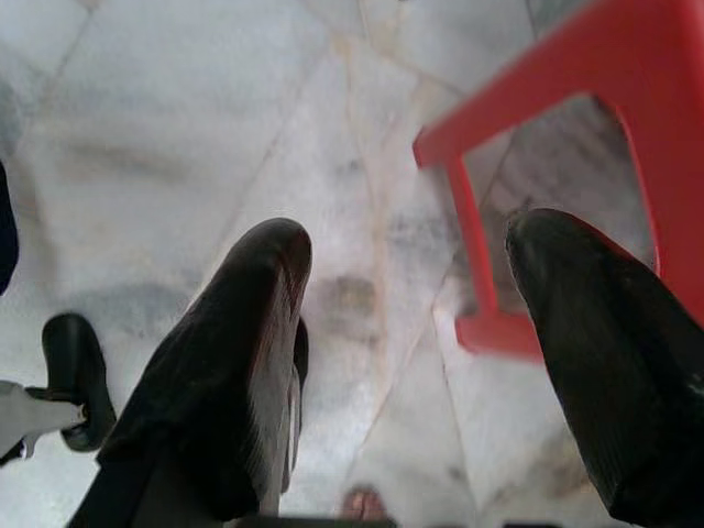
Camera-to-point <191, 246> range? 63.5 centimetres
So how far away from us is point <477, 451> in this picture? 65.8 centimetres
Point <76, 152> and point <477, 451>: distance? 73.1 centimetres
Is point <361, 217> at less than 40 centimetres from the camera? No
Is it point <652, 176> or point <51, 421> that's farther from the camera? Point <51, 421>
how far is it point <602, 288> to point <361, 217> 58.4 centimetres
Looking at this photo, what's the depth of point <76, 152>? 62.8 centimetres
What's the camera's distance to point <602, 288>? 6.9 centimetres
